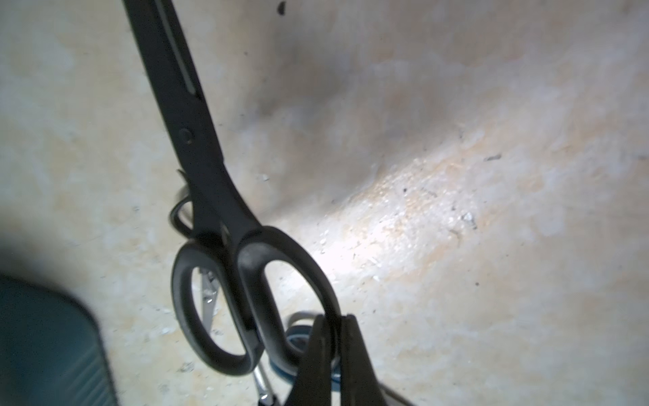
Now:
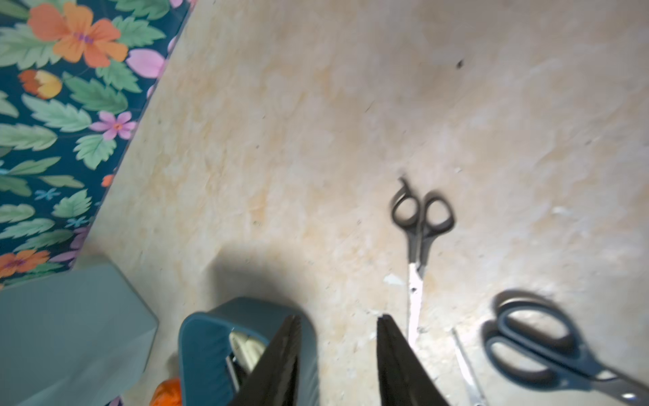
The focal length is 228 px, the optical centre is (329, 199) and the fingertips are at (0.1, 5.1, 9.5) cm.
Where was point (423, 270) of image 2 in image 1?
[216, 279]
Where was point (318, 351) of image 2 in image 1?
[102, 336]
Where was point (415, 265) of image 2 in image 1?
[208, 275]
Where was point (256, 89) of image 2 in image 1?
out of view
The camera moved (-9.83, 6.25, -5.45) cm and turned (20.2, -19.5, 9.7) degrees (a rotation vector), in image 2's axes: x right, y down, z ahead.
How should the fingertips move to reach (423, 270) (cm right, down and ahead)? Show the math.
Match in image 1: (216, 279)
Lens distortion: small
Corrected for the turn = (216, 279) rotated by (-20.2, 19.5, -9.7) degrees = (311, 387)
Disparity in y = 387 - 270 = 117 px
Pixels from centre = 387 - 199 = 188 px
Depth = (focal length × move down - pixels from centre × move ahead) / disparity = (228 × 6.25 - 188 × (-5.45)) / 117 = (1425 - (-1024.6)) / 117 = 2449.6 / 117 = 20.9 cm
Right of the camera ≈ 8.6 cm
Down from the camera ≈ 6.0 cm
Offset = (right, down, depth) - fingertips = (8.6, 6.0, 20.9) - (0.1, 5.1, 9.5) = (8.5, 0.9, 11.4) cm
Is that point where the fingertips would close? no
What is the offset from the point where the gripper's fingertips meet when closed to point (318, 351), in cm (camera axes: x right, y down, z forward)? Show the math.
Match in image 1: (102, 336)
Lens distortion: small
Corrected for the turn = (102, 336) rotated by (-20.2, 19.5, -9.7) degrees = (208, 457)
Disparity in x = 208 - 318 = -110 px
Pixels from centre = 208 - 329 = -121 px
Depth = (focal length × move right - pixels from centre × move ahead) / disparity = (228 × (-9.83) - (-121) × (-5.45)) / (-110) = (-2241.24 - 659.45) / (-110) = -2900.69 / (-110) = 26.4 cm
Right of the camera ≈ -1.4 cm
Down from the camera ≈ 16.4 cm
Offset = (right, down, depth) - fingertips = (-1.4, 16.4, 26.4) - (0.1, 5.1, 9.5) = (-1.5, 11.3, 16.9) cm
Is that point where the fingertips would close? no
